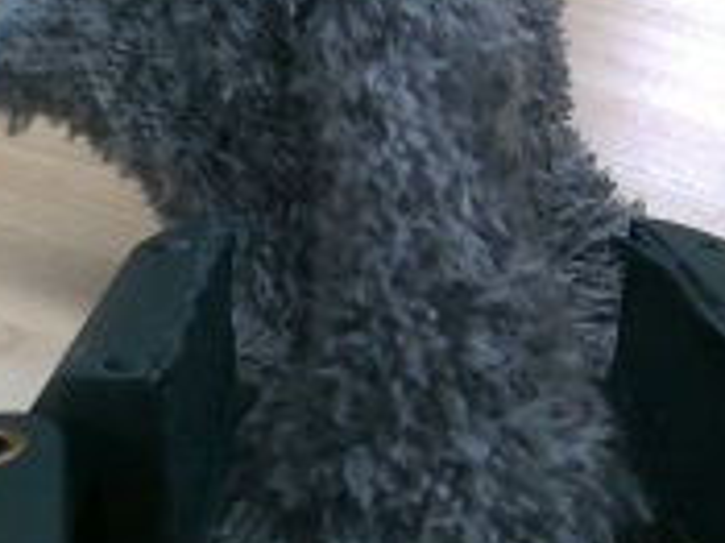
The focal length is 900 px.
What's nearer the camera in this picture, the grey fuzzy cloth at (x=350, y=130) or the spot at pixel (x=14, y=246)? The grey fuzzy cloth at (x=350, y=130).
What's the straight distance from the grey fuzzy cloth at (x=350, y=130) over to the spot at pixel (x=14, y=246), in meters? 0.096 m.
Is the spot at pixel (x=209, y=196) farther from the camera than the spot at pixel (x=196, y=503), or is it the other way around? The spot at pixel (x=209, y=196).
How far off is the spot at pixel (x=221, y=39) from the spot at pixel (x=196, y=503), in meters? 0.058 m.
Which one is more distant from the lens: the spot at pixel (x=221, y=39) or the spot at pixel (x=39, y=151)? The spot at pixel (x=39, y=151).
